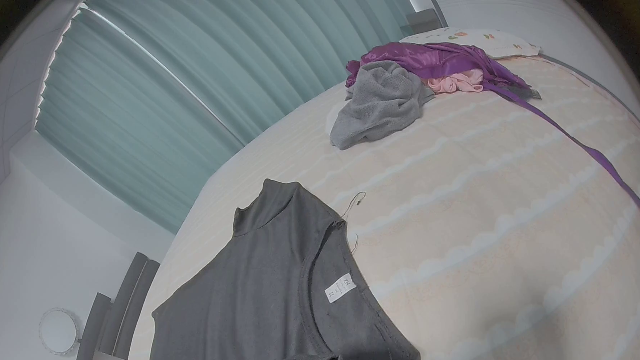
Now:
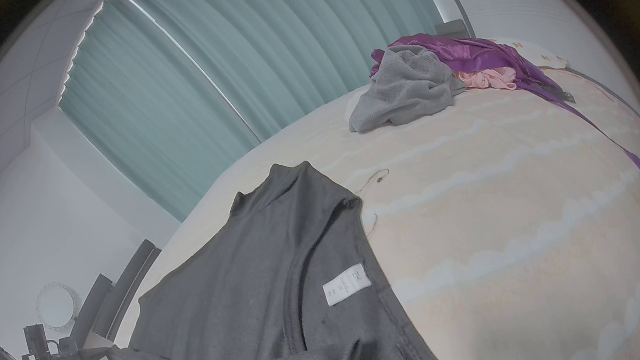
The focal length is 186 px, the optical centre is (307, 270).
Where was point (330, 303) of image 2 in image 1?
[330, 301]
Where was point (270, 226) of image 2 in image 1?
[275, 243]
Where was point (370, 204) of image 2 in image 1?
[352, 226]
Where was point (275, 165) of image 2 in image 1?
[267, 180]
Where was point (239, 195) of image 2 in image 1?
[238, 210]
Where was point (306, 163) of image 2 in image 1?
[297, 184]
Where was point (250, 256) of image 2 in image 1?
[262, 269]
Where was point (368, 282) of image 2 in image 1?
[354, 285]
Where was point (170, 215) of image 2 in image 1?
[160, 227]
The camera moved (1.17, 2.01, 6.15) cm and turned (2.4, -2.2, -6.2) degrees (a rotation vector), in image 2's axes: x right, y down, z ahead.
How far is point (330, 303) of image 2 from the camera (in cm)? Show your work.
In image 1: (330, 301)
Lens distortion: small
Without the rotation = (330, 301) rotated by (-2.4, 2.2, 6.2) degrees = (334, 312)
Parallax in y = 312 - 303 = 9 px, too small to triangulate
Depth ≈ 12.2 cm
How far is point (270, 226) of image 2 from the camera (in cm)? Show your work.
In image 1: (275, 243)
Lens distortion: small
Without the rotation = (275, 243) rotated by (-2.4, 2.2, 6.2) degrees = (285, 248)
Parallax in y = 248 - 226 = 22 px
Pixels from centre = 248 - 270 = -22 px
Depth = (focal length × move down - pixels from centre × move ahead) / parallax = (186 × 2.01 - (-22) × 6.15) / 22 = (373.86 - (-135.3)) / 22 = 509.16 / 22 = 23.1 cm
